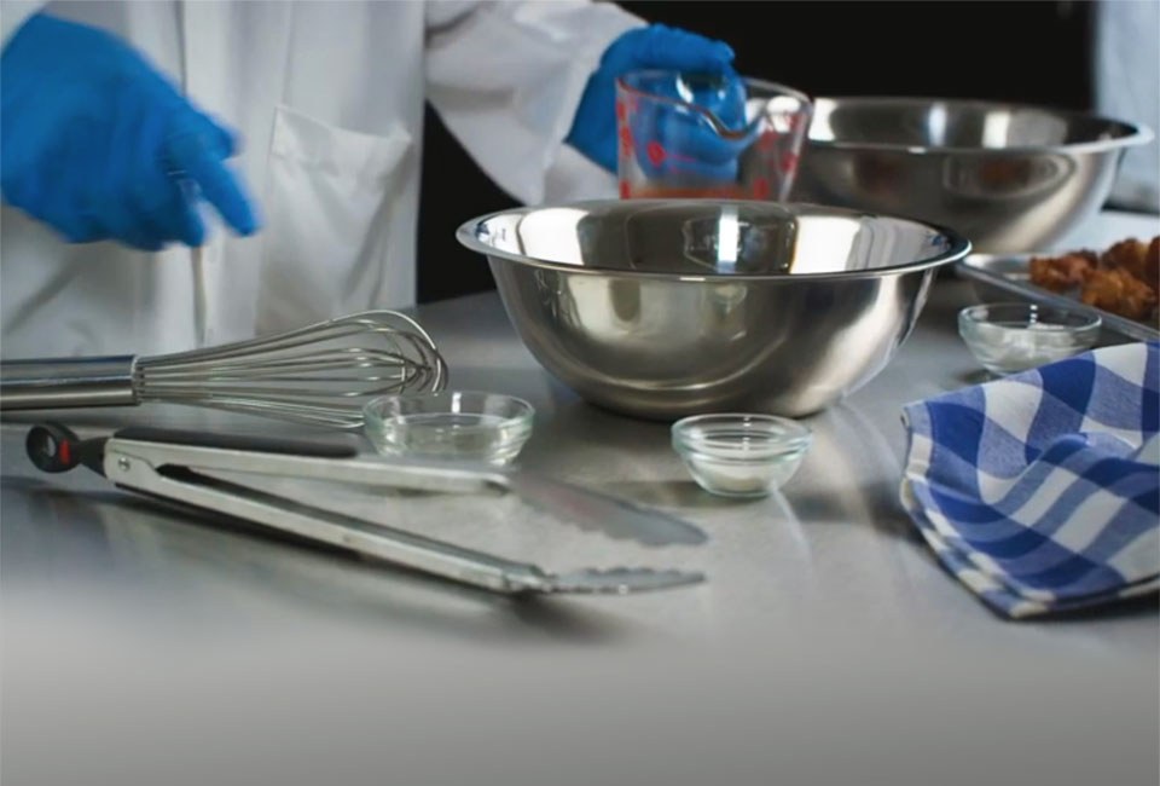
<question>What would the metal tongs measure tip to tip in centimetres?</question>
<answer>About 30.5 cm</answer>
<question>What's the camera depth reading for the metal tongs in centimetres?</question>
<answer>About 101.8 cm</answer>
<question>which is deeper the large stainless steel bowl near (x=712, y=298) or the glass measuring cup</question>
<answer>The glass measuring cup</answer>
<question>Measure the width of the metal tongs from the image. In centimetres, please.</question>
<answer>About 3.9 cm</answer>
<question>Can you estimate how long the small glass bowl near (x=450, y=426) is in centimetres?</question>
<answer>About 8.3 cm</answer>
